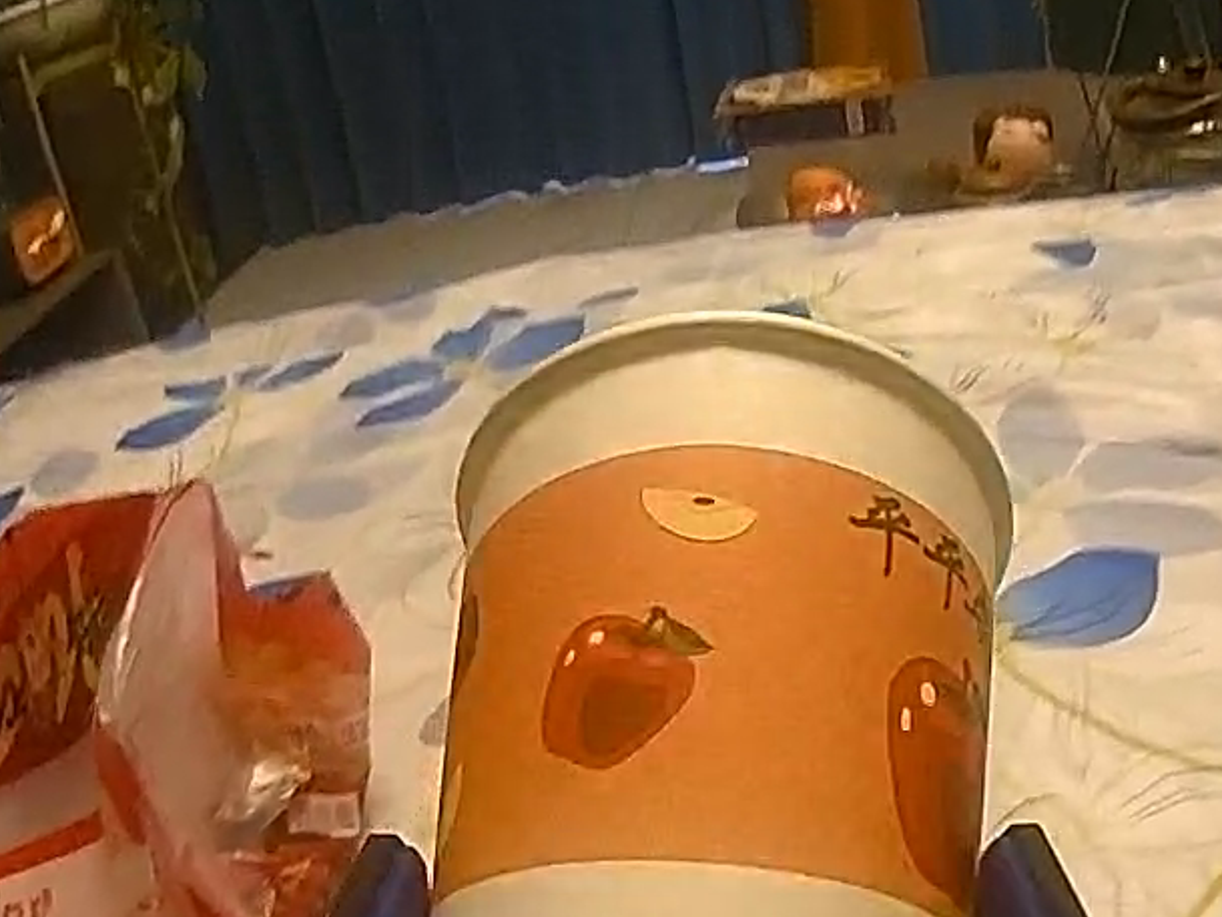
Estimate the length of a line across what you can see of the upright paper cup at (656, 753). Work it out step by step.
Actual size: about 5.1 cm
Edges: (442, 735), (985, 781)
Apparent size = sqrt((985 - 442)^2 + (781 - 735)^2) = 545 px
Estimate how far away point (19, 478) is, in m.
0.481
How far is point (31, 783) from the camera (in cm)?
24.1
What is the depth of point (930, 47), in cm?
296.8
